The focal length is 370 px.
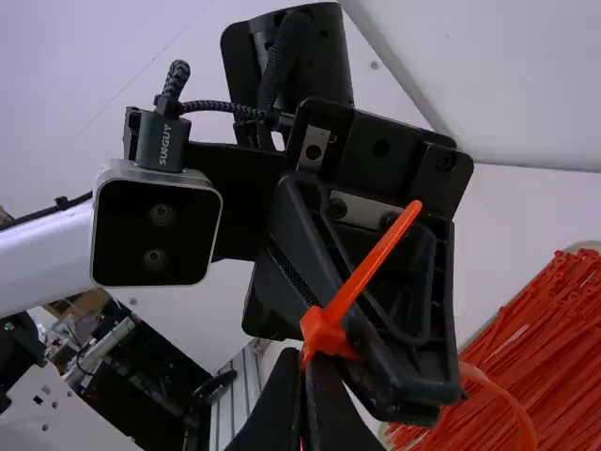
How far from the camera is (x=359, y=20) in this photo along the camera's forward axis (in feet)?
2.526

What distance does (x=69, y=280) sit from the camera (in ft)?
0.782

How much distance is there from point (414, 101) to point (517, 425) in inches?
26.61

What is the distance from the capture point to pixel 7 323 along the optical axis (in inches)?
11.94

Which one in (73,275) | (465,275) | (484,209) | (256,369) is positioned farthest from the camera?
(256,369)

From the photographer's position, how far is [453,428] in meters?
0.414

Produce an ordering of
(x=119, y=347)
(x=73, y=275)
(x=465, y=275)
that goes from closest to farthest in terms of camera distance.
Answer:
(x=73, y=275)
(x=465, y=275)
(x=119, y=347)

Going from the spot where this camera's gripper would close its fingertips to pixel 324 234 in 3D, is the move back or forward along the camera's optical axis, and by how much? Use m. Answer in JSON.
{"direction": "forward", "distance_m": 0.017}

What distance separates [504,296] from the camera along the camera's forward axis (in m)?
0.502

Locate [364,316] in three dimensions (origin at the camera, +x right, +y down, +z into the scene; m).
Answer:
(0.015, 0.020, 0.087)

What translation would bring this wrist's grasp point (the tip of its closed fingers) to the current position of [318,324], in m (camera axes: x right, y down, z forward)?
(0.003, -0.013, -0.011)

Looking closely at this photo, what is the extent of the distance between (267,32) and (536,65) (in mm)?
513

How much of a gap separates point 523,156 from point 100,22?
83.1 centimetres

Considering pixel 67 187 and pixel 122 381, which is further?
pixel 122 381

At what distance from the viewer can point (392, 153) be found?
139mm

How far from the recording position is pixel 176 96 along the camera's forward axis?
12.6cm

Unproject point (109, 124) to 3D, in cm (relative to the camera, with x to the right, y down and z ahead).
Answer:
(-37.2, -20.4, 70.8)

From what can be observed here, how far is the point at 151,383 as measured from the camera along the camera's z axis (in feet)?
6.261

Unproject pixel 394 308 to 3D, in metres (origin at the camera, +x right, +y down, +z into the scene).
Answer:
(0.031, 0.026, 0.124)

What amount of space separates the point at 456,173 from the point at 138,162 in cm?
11.5

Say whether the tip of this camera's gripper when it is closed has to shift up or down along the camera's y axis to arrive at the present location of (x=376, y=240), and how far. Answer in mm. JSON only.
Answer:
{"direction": "up", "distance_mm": 31}

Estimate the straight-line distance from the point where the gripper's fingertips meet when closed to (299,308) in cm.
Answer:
1.9

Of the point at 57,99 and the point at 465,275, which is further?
the point at 57,99

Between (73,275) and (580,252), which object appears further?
(580,252)

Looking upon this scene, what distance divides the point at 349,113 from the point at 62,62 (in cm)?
75.1

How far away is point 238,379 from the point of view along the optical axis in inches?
30.64
